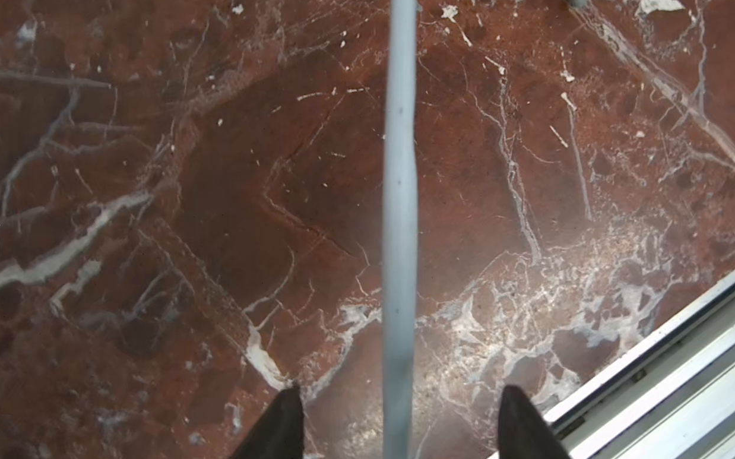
The real-world distance between the spot at pixel (598,88) and the spot at pixel (683,201) is approximately 8.3 centimetres.
The spot at pixel (683,201) has a depth from the camera of 22.8 centimetres.
The z-distance from the camera to the spot at pixel (263,152) is 23.9 centimetres.
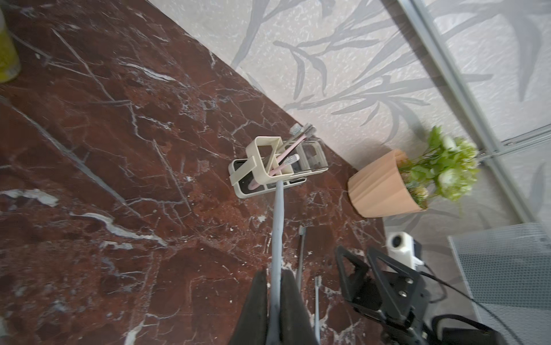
The real-world distance between the spot at pixel (316,91) and the spot at pixel (193,148) is approximately 41.7 centimetres.
The spot at pixel (60,202) has a depth from the camera of 25.4 centimetres.
The z-distance from the camera to the spot at pixel (316,91) is 61.2 centimetres.
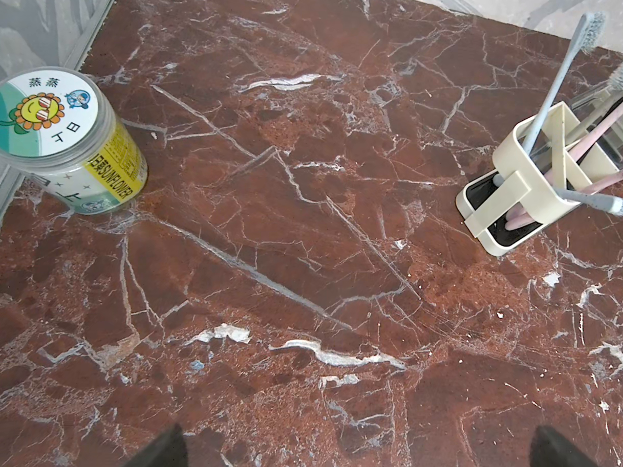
The real-world distance between the spot at pixel (567,462) and the spot at pixel (26,137) is approximately 35.7 centimetres.
The spot at pixel (510,321) has a depth from the camera of 32.7 centimetres.
The z-distance from the camera to the spot at pixel (567,462) is 6.8 centimetres.
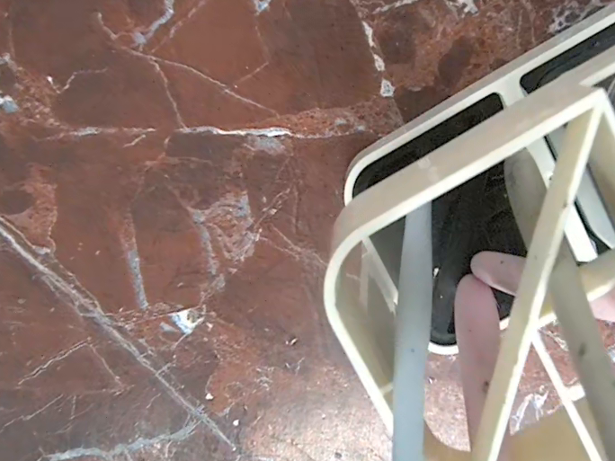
The real-world distance between the spot at pixel (126,71) and the spot at pixel (62,348) is approximately 11.0 centimetres.
The spot at pixel (126,71) has a depth from the camera of 24.0 centimetres.
The z-distance from the camera to the spot at pixel (285,450) is 27.1 centimetres.
